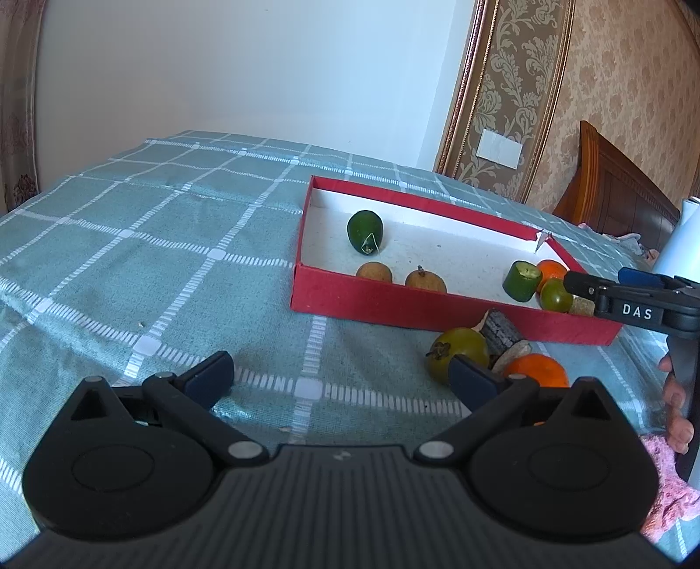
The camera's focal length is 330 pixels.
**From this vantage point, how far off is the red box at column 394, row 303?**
191mm.

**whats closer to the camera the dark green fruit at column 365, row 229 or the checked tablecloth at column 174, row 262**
The checked tablecloth.

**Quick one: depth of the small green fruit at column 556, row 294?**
250mm.

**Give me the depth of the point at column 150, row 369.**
135mm.

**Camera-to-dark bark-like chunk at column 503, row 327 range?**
176mm.

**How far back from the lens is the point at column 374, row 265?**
217mm.

